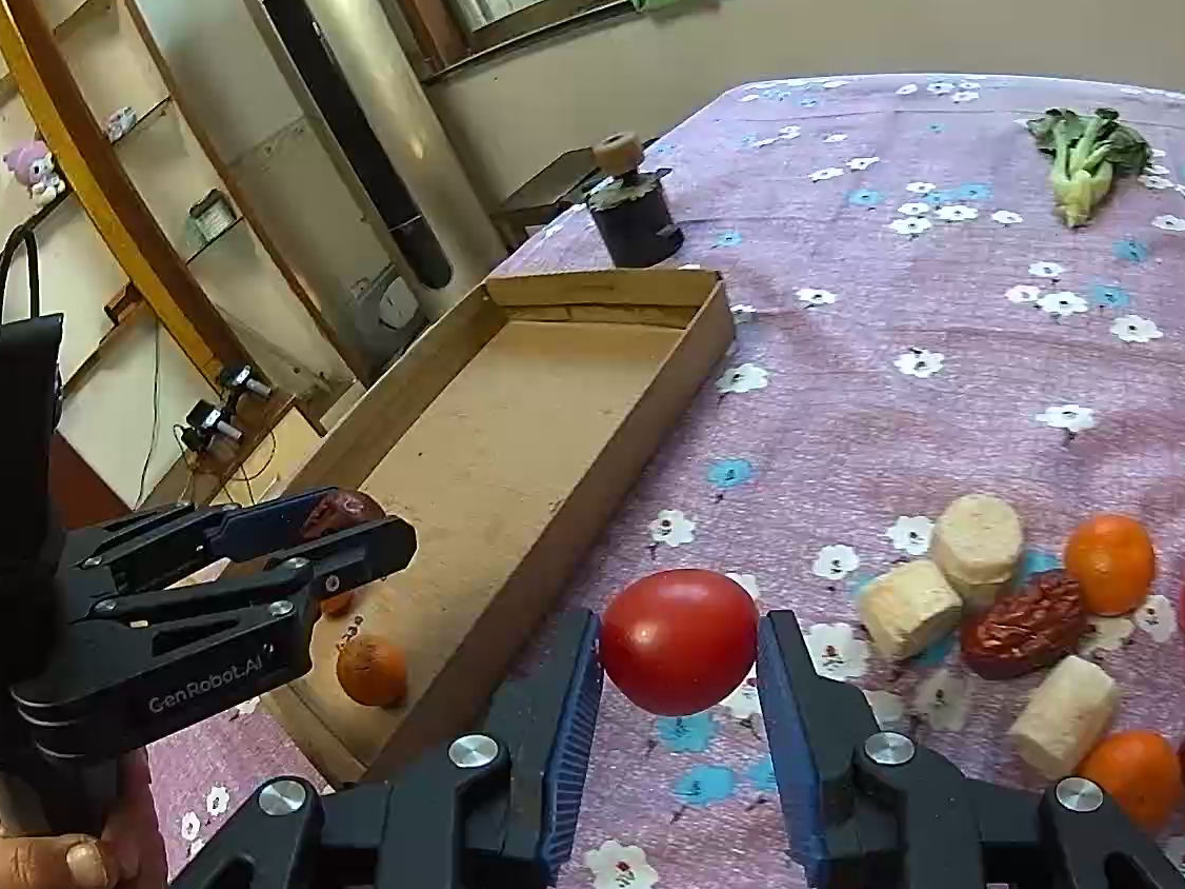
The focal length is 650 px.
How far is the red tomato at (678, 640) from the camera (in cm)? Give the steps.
True span ~ 2.9 cm
Edge pixels: (678, 570), (678, 714)
Span in the image = 714 - 570 = 144 px
Distance from the camera = focal length * true span / span in the image = 650 * 2.9 / 144 = 13.1 cm
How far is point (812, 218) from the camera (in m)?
0.424
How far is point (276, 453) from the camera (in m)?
1.572
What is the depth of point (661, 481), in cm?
29.8
